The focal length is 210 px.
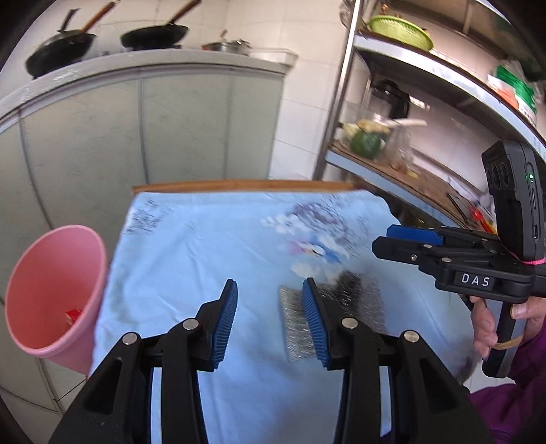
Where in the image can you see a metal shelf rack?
(409, 58)

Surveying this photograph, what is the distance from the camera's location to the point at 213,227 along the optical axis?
11.93 inches

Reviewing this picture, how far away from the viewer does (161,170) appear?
0.681 m

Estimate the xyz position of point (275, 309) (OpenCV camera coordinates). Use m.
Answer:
(0.005, 0.085, 0.222)

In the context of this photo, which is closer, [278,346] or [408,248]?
[408,248]

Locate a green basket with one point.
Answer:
[399, 32]

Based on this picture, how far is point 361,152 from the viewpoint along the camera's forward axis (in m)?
0.564

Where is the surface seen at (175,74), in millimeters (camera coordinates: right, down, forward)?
(-317, -522, 500)

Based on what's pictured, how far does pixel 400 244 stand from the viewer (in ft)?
0.474

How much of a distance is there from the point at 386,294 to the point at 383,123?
0.574 m

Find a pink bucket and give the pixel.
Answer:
(51, 290)

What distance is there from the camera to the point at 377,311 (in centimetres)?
22.5

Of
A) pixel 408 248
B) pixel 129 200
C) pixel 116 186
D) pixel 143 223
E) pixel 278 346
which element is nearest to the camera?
pixel 408 248

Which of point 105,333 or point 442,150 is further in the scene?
point 442,150

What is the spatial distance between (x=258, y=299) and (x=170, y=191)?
0.849 ft

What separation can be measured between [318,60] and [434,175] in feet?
2.542

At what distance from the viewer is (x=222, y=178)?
0.996 meters

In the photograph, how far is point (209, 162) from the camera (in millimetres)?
865

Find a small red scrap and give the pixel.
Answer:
(73, 316)

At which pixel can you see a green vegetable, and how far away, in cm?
(365, 143), 54.2 cm

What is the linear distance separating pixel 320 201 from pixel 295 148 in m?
0.848

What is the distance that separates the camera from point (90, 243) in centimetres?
23.9
